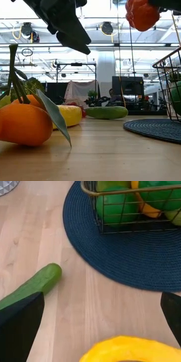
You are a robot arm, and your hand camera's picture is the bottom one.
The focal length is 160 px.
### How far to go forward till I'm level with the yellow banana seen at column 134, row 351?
Approx. 63 mm.

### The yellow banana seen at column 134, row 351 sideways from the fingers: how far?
Roughly 49 mm to the right.

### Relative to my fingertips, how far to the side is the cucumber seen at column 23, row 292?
It's 109 mm to the left.

